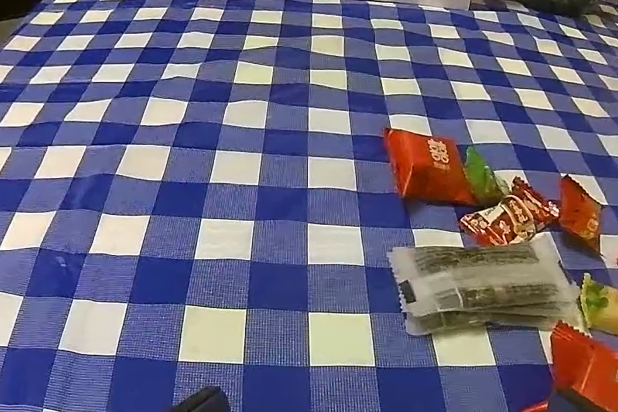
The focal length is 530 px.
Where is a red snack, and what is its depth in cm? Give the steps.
Pixel: (429, 169)
Edge pixels: (425, 199), (433, 136)
Size in pixels = √((433 − 425)² + (199 − 136)²) = 64 px
Real size ≈ 3.5 cm
Distance = focal length × real size ÷ size in pixels = 530 × 3.5 ÷ 64 = 29.0 cm
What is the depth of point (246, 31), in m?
0.408
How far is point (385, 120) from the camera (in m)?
0.349
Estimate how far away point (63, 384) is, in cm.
18.4
